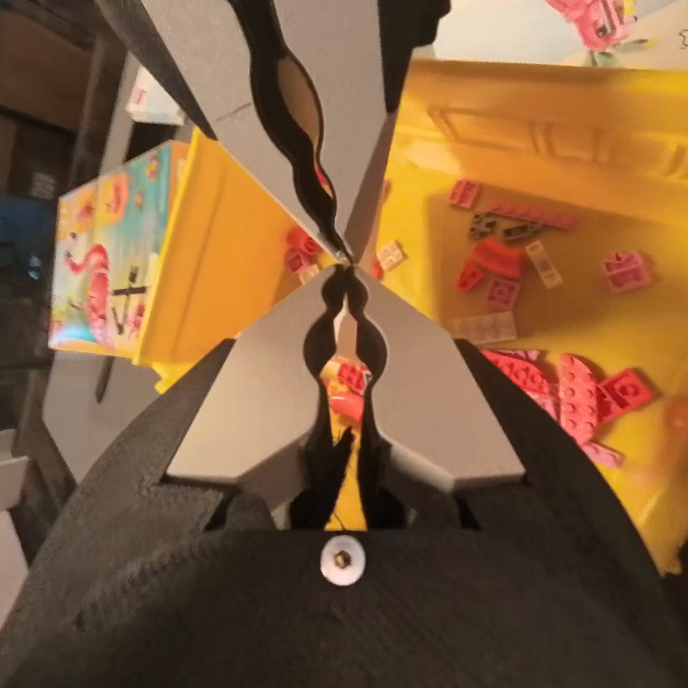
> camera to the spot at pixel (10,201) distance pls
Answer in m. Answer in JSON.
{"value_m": 2.372}
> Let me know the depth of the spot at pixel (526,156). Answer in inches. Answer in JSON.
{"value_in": 6.6}
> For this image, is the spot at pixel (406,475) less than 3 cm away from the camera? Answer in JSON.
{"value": false}
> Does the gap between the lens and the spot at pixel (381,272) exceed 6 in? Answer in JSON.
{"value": true}
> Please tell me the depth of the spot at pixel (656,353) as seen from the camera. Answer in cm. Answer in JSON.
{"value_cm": 17.8}
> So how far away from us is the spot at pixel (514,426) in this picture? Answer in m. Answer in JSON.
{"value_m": 0.075}
